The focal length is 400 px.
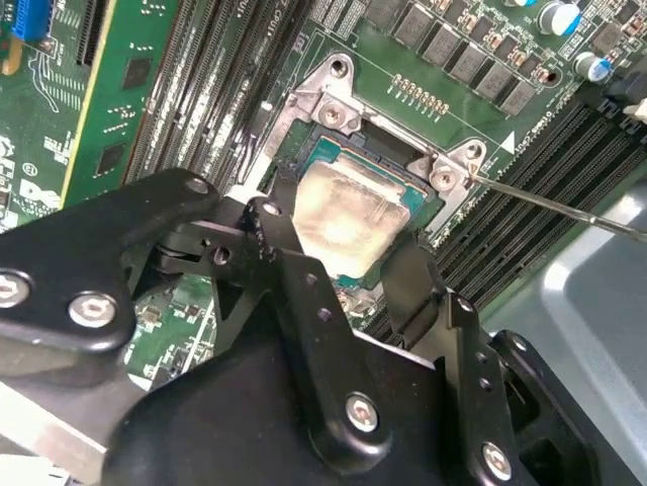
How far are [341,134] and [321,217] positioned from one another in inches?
1.20

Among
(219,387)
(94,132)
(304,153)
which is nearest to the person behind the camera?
(219,387)

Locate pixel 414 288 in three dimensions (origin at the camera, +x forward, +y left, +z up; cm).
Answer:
(13.0, -3.0, -1.5)

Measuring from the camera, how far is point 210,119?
136 mm

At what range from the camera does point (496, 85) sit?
0.413ft

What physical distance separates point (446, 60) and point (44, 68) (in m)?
0.13

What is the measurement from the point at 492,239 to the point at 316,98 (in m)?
0.09

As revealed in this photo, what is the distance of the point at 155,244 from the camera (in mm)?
94

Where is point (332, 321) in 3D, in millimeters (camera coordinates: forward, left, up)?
(78, -2, -16)

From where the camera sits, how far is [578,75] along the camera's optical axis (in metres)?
0.13

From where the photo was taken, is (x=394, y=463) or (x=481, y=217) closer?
(x=394, y=463)

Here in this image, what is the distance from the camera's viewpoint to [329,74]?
127 millimetres

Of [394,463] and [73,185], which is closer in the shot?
[394,463]

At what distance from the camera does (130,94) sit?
0.12 m

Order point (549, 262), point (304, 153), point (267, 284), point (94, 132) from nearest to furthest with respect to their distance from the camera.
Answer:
point (267, 284) < point (94, 132) < point (304, 153) < point (549, 262)

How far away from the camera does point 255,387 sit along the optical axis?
2.53 inches

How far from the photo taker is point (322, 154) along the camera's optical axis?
13.9cm

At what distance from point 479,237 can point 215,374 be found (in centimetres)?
13.0

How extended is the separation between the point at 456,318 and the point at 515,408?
2.6 cm

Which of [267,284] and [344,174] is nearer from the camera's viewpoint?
[267,284]

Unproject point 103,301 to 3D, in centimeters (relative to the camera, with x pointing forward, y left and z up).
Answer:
(6.2, 3.4, -0.9)

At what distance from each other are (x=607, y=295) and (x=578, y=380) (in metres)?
0.03

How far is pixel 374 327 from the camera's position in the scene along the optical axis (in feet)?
0.63
